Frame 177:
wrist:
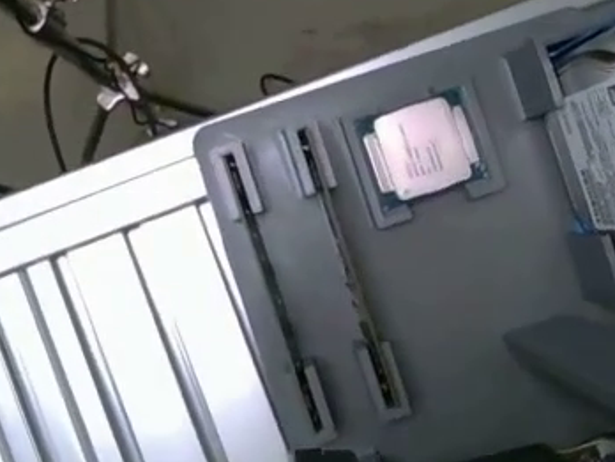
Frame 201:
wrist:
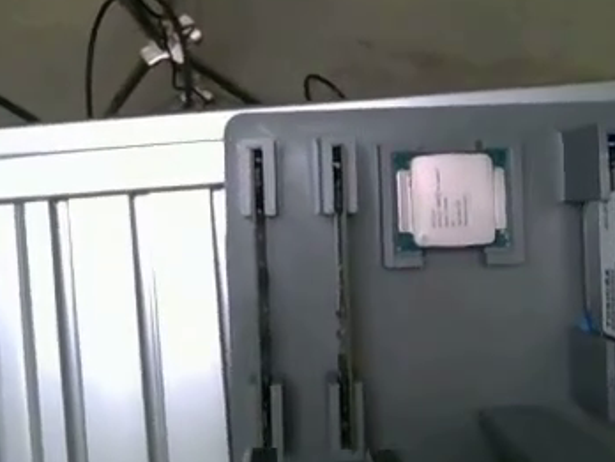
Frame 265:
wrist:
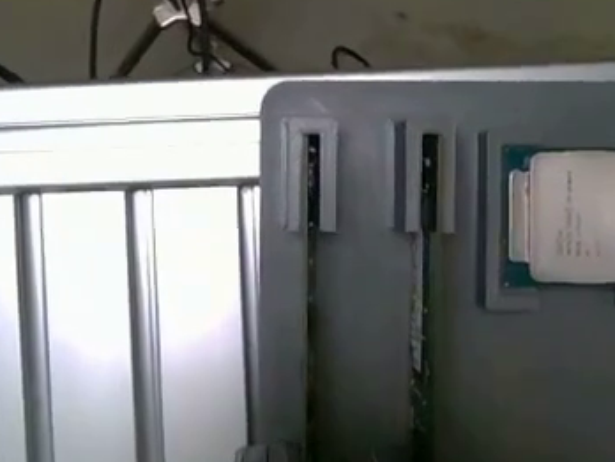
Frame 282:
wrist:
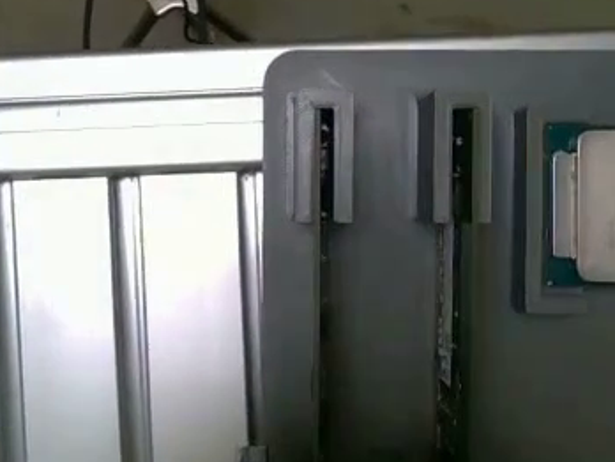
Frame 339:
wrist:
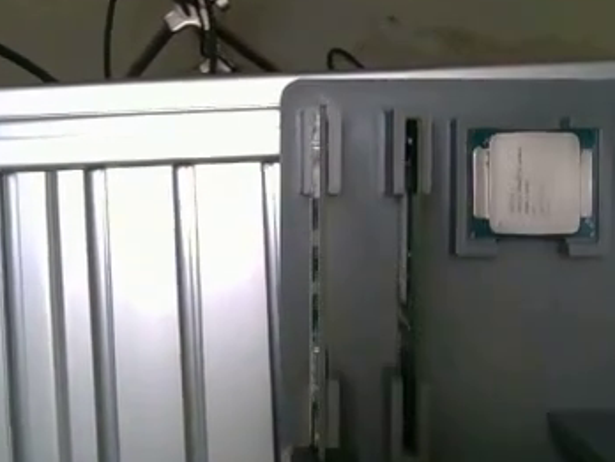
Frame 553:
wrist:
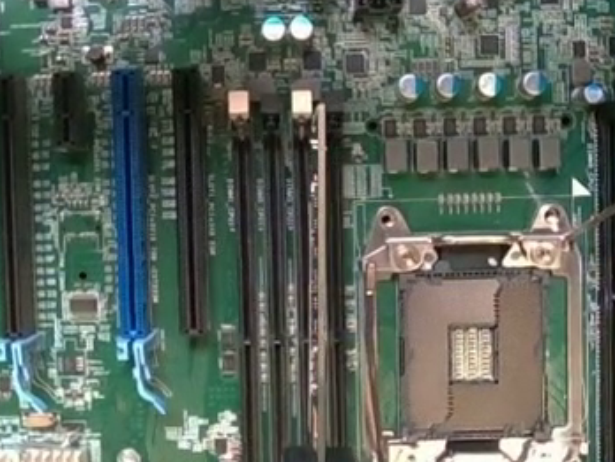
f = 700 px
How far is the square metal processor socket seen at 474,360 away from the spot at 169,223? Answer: Approximately 11.7 cm.
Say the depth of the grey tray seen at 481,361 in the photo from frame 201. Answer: Roughly 33.7 cm from the viewpoint.
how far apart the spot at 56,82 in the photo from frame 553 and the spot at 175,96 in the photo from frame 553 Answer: They're about 4.1 cm apart.
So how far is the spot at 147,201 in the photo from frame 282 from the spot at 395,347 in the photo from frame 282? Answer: About 8.6 cm, straight-line.
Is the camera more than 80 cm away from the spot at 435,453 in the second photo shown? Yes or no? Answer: no
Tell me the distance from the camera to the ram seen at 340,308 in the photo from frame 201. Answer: About 32.9 cm from the camera.
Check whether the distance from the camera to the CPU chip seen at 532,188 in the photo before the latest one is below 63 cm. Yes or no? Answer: yes
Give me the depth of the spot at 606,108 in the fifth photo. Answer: The spot at 606,108 in the fifth photo sits about 30.3 cm away.
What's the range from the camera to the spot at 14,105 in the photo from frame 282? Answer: It's about 20.7 cm away.
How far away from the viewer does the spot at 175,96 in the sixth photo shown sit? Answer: Its depth is about 23.1 cm.
